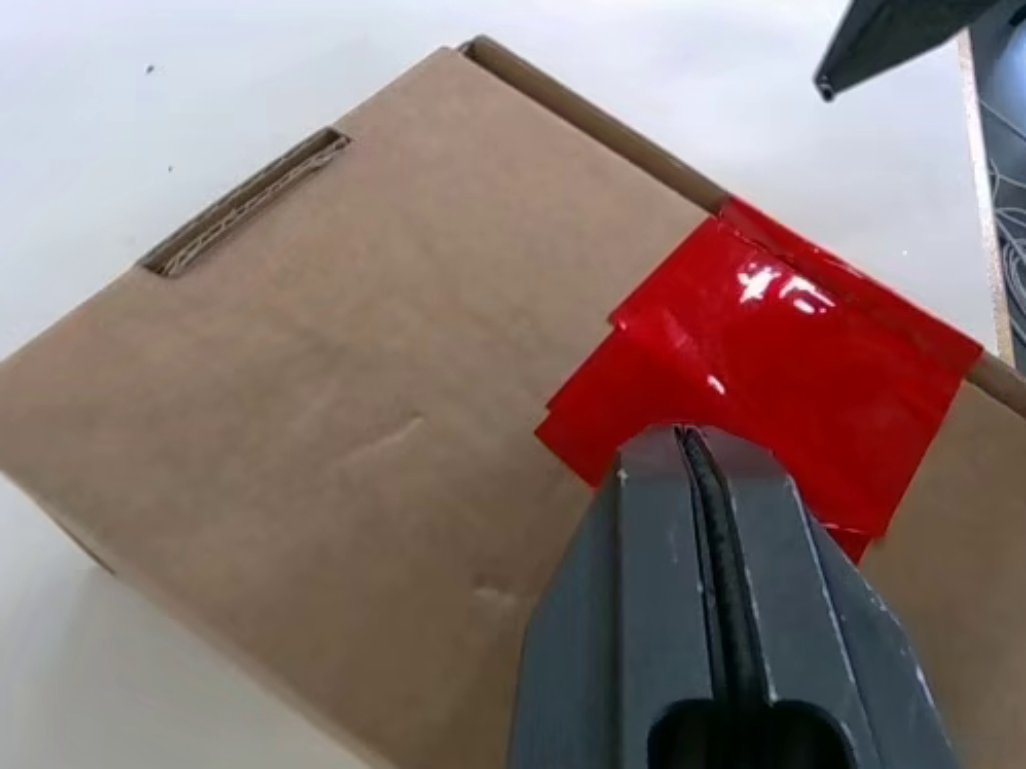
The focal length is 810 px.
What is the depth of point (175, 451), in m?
0.093
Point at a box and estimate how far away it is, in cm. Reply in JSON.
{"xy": [280, 428], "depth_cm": 9.8}
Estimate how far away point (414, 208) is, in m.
0.121
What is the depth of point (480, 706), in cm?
8.7
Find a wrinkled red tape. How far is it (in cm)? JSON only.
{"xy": [755, 336], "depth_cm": 12.1}
